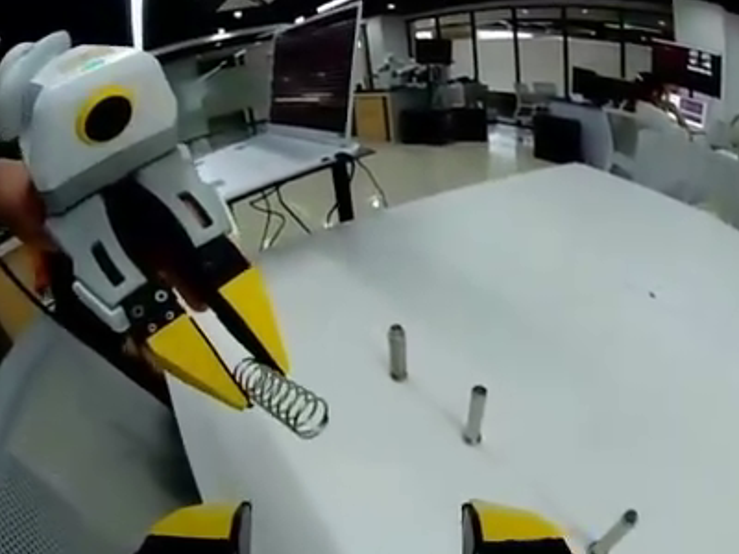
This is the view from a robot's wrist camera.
Q: The spot at pixel 128,119 — depth? Use a full sentence.
A: Seen from the camera, the spot at pixel 128,119 lies at a depth of 0.134 metres.
Q: Depth-wise, the spot at pixel 529,222 or the spot at pixel 213,377: which comes first? Use a full sentence.
A: Of the two, the spot at pixel 529,222 and the spot at pixel 213,377, the one nearest the camera is the spot at pixel 213,377.
Q: What's the depth to the spot at pixel 547,50? Use a full sentence.
A: In camera coordinates, the spot at pixel 547,50 has a depth of 4.746 metres.
Q: how about the spot at pixel 176,54, is it farther than 8.5 metres from the camera
Answer yes or no.
A: no
